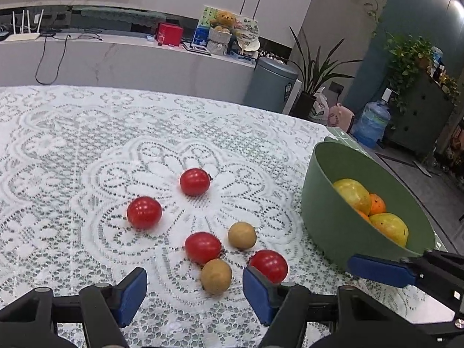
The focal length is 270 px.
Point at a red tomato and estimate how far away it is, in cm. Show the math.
Position in the image: (268, 265)
Opposite edges: (255, 252), (286, 276)
Apparent span = √((286 - 255)² + (276 - 252)²) = 39 px
Actual span ≈ 3.4 cm
Distance from the camera = focal length × actual span / apparent span = 270 × 3.4 / 39 = 23.5 cm
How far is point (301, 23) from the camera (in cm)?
154.0
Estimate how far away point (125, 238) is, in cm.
23.3
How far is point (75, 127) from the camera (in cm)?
34.4
